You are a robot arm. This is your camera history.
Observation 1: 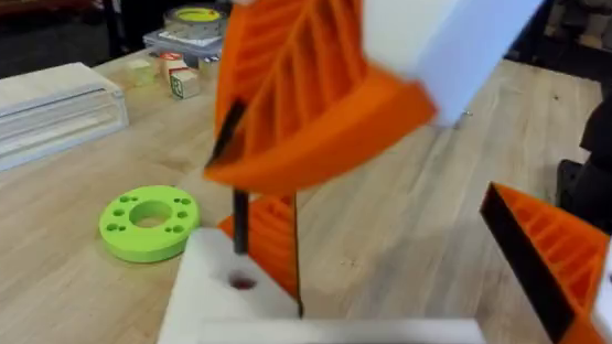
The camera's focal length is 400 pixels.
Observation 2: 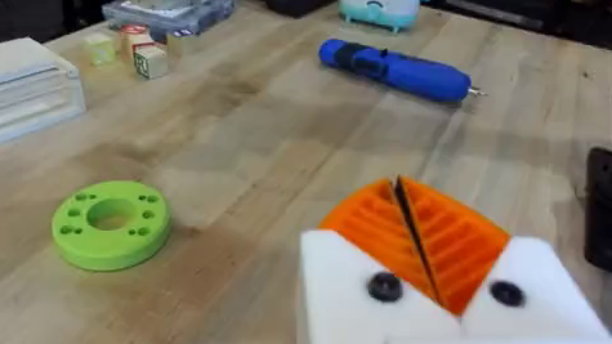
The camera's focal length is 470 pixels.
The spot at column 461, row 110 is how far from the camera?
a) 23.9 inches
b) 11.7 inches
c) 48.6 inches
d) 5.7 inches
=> a
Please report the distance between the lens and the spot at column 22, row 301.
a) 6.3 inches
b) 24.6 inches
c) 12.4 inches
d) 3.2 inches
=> c
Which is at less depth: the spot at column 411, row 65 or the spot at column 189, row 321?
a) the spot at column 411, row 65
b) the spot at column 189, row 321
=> b
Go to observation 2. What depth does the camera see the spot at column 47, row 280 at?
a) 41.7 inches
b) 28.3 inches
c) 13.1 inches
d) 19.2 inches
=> c
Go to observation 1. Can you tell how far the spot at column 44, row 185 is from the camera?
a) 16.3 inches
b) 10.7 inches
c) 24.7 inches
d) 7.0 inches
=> a
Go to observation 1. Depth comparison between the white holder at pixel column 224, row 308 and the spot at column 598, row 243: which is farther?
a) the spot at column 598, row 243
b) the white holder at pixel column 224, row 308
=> a
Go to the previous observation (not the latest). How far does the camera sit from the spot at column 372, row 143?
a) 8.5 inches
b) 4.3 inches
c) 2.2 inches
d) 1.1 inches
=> b
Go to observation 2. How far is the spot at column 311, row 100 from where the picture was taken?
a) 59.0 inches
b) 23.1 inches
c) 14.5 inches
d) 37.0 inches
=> b
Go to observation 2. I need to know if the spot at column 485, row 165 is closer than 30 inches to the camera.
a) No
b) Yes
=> b
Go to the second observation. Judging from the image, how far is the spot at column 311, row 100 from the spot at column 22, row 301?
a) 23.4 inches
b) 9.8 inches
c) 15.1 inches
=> c
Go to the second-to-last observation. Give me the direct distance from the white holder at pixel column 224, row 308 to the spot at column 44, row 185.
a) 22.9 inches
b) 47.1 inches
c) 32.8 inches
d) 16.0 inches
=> d
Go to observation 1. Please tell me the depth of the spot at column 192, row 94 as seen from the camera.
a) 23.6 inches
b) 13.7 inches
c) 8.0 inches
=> a
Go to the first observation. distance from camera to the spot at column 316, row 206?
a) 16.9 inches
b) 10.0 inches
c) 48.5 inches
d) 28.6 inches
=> a
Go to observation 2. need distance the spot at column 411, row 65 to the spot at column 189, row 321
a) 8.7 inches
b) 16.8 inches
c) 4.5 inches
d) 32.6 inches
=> b
